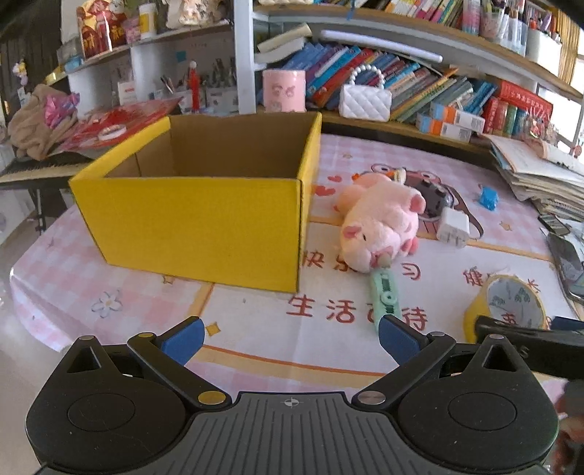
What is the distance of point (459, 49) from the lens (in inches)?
20.64

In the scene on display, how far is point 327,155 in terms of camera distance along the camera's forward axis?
0.519 metres

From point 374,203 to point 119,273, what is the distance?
30.0cm

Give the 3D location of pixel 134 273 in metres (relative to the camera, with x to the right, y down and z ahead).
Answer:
(-0.184, 0.024, 0.276)

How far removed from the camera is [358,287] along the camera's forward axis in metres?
0.271

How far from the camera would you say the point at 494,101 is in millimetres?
505

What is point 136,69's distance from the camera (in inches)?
25.01

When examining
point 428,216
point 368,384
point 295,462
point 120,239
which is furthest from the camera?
point 428,216

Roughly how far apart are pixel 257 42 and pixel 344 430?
30.60 inches

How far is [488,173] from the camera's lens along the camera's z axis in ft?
1.737

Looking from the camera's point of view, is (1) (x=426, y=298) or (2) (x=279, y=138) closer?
(1) (x=426, y=298)

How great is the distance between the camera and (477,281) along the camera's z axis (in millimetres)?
276

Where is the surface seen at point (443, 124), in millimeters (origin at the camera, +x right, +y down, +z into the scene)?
(381, -324, 560)

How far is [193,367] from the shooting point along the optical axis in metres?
0.202

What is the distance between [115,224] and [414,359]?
0.896 ft

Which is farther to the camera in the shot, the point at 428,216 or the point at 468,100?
the point at 468,100

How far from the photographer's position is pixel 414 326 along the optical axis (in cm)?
23.4

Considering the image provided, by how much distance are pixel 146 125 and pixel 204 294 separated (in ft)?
1.794

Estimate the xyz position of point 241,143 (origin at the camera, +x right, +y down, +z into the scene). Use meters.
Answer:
(-0.080, -0.166, 0.390)

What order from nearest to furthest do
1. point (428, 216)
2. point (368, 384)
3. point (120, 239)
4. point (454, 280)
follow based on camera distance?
point (368, 384)
point (120, 239)
point (454, 280)
point (428, 216)

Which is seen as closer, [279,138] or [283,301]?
[283,301]

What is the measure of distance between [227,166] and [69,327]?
330 millimetres

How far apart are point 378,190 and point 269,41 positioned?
0.563 meters
